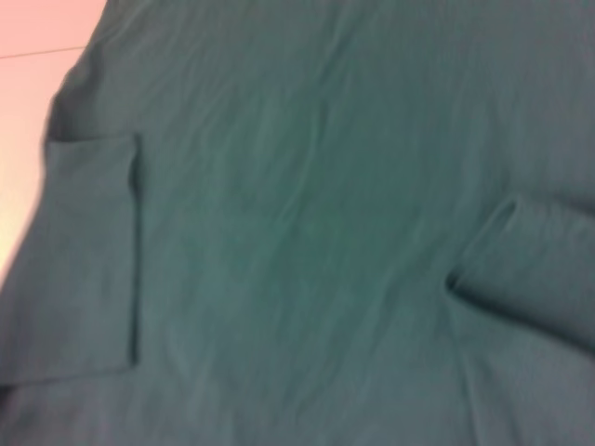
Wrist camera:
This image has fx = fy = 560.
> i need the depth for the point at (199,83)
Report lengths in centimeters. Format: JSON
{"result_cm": 44.1}
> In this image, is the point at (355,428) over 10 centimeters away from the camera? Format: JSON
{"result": true}
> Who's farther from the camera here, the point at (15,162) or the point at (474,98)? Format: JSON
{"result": "point at (15,162)"}
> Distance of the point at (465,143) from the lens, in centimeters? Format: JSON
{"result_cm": 31.8}
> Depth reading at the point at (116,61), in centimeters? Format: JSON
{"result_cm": 50.0}
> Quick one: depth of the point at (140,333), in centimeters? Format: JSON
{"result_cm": 38.6}
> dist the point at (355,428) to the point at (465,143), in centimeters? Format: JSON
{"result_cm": 16.6}
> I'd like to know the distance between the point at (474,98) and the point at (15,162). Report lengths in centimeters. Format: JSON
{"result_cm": 41.7}
